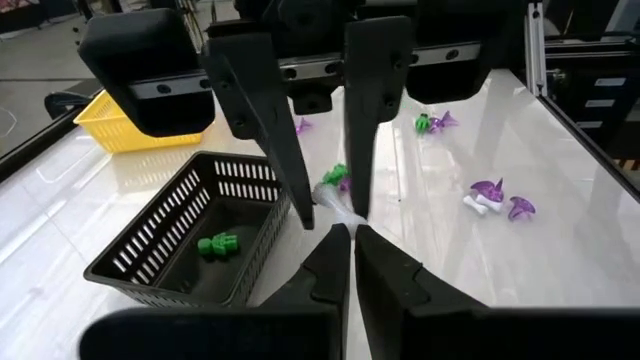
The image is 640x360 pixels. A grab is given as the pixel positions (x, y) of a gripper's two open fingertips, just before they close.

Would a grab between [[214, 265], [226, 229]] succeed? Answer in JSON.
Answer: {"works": true}

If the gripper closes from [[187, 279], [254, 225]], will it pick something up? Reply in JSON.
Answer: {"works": true}

